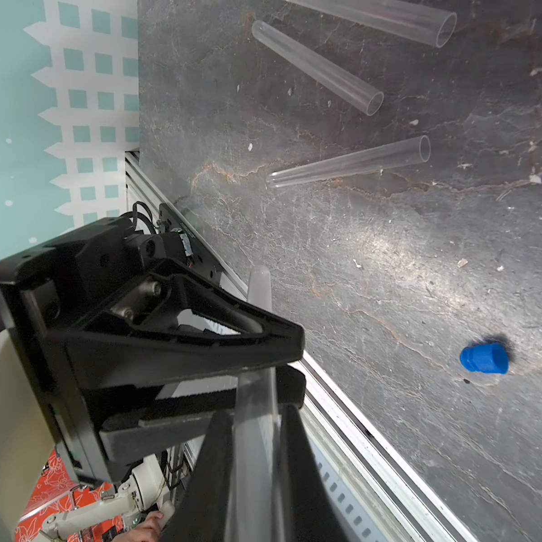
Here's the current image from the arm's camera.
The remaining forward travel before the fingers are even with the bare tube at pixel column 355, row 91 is 0.180m.
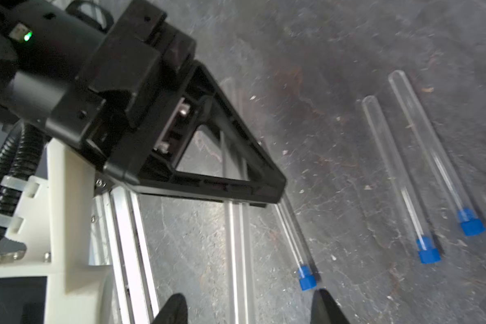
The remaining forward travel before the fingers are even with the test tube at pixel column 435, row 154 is 0.182m.
